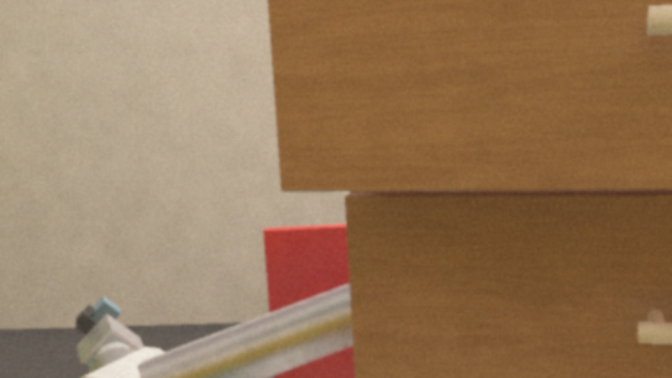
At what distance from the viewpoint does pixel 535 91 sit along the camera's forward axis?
1.137 feet

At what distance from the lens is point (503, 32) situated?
348mm

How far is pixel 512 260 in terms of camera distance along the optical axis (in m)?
0.45

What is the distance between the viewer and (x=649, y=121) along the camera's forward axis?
0.33 metres

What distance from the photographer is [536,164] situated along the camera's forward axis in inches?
13.81

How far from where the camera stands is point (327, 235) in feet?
3.47

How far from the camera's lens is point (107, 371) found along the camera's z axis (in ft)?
2.82

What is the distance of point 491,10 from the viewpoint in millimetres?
348
